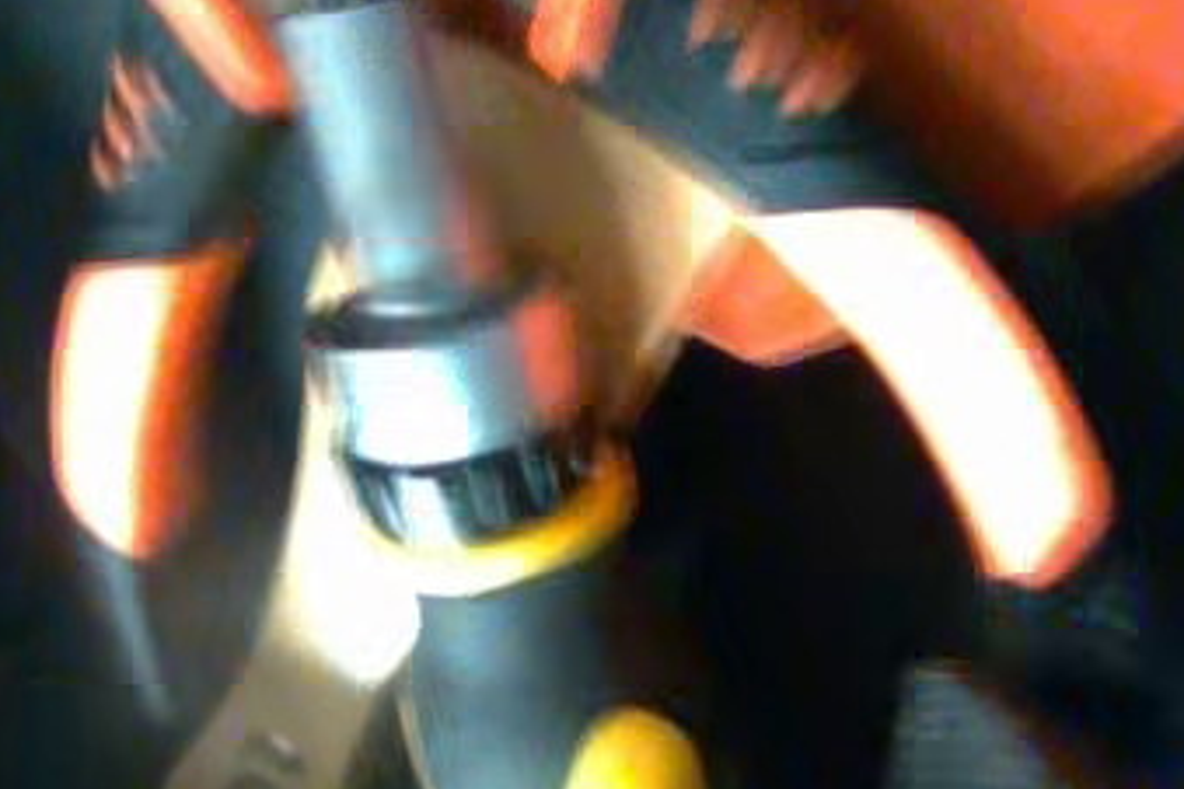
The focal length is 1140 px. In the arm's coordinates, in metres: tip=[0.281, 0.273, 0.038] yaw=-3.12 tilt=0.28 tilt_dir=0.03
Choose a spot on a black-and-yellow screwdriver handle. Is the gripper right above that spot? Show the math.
Black-and-yellow screwdriver handle: pixel (522, 692)
Spot straight below the gripper: (479, 659)
Offset right in the picture ≈ 0.004 m
Offset up in the picture ≈ -0.002 m
Picture right, in the arm's axes = (cos(yaw), sin(yaw)) = (cos(-3.12), sin(-3.12)) = (-1.000, -0.022)
Picture up, in the arm's axes = (-sin(yaw), cos(yaw)) = (0.022, -1.000)
Move = offset right · picture right + offset up · picture up = 0.004 · (-1.000, -0.022) + (-0.002) · (0.022, -1.000) = (-0.004, 0.002) m
Goal = tip + move = (0.281, 0.273) + (-0.004, 0.002) = (0.277, 0.275) m
Length of the move = √((-0.004)² + 0.002²) = 0.004 m
Lined up (within 0.02 m)? 0.004 < 0.02, so yes
